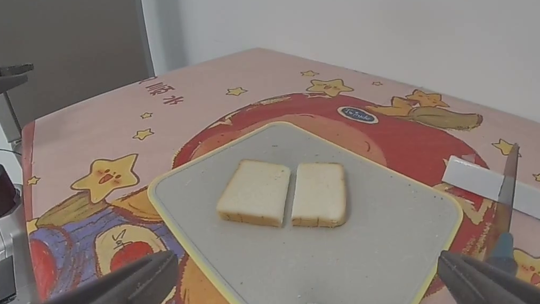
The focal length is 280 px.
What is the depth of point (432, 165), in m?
0.299
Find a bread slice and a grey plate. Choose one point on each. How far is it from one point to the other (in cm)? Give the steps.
Bread slice: pixel (255, 193), depth ~ 24.2 cm
Grey plate: pixel (369, 270), depth ~ 18.5 cm
Difference in the image plane ~ 10.2 cm
Depth difference = 24.2 - 18.5 = 5.7 cm
Straight-line distance = sqrt(difference in the image plane**2 + depth difference**2) = sqrt(10.2**2 + 5.7**2) = 11.7 cm
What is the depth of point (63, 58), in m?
0.654
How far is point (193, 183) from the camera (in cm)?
26.7
